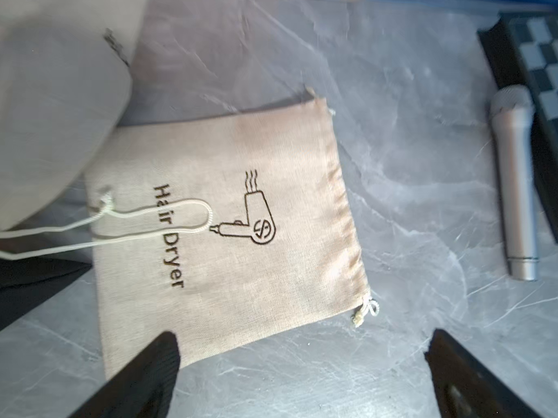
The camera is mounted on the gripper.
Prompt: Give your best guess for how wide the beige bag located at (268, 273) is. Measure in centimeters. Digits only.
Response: 23.8

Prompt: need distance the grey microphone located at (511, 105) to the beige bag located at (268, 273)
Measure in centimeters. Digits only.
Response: 36.3

